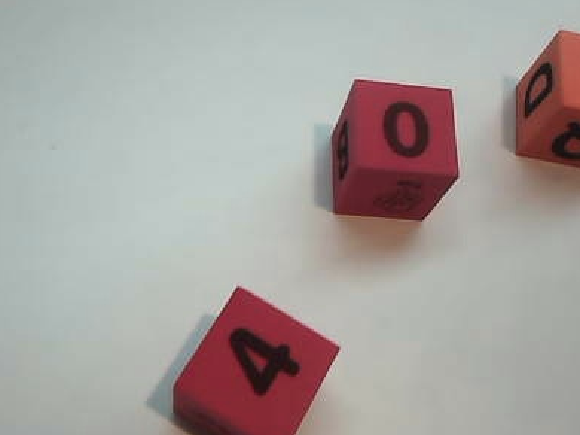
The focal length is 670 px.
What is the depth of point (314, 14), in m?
0.415
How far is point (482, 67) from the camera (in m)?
0.415
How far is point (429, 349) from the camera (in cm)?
33.6
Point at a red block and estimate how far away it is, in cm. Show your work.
Position in the image: (246, 389)
Endpoints: (198, 348), (305, 412)
Size in the image = √((305 - 198)² + (412 - 348)²) = 125 px
Actual size ≈ 5.0 cm
Depth = focal length · actual size / size in the image = 670 · 5.0 / 125 = 26.8 cm
